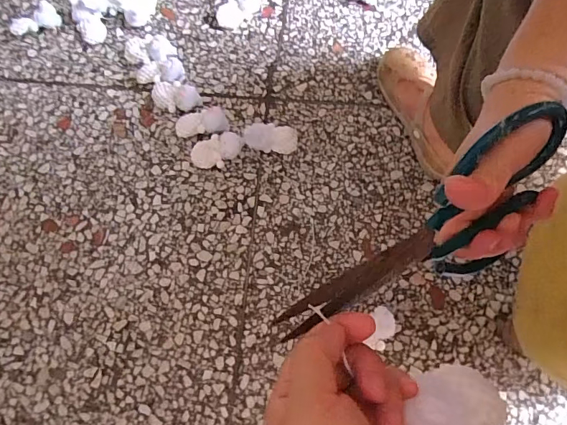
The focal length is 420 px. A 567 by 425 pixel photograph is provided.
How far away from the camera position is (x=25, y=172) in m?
0.695

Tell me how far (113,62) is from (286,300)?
0.526m

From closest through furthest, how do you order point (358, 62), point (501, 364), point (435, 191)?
point (501, 364), point (435, 191), point (358, 62)

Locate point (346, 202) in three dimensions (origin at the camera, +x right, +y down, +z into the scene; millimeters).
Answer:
(100, -17, 669)

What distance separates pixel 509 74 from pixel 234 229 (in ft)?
1.542

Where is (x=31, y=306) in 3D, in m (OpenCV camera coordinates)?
(-0.376, 0.141, 0.628)

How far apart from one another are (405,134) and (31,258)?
0.632 meters

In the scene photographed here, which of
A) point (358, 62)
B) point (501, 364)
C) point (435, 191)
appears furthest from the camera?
point (358, 62)

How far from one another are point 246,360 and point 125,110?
0.463 meters

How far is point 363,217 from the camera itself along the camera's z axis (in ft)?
2.163

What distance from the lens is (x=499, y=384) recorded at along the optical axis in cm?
58.3

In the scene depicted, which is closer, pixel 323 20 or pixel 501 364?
pixel 501 364

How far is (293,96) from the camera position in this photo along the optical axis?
2.398 feet

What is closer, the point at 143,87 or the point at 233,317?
the point at 233,317

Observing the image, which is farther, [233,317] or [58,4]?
[58,4]

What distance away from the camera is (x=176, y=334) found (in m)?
0.612

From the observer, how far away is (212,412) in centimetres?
58.1

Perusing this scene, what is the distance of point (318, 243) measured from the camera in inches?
25.55

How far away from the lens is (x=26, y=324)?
0.622 meters

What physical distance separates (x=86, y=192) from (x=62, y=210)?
4.6 cm

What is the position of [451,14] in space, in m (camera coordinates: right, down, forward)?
(0.227, -0.268, 0.569)

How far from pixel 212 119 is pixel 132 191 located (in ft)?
0.574

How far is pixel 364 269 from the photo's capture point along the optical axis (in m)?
0.236
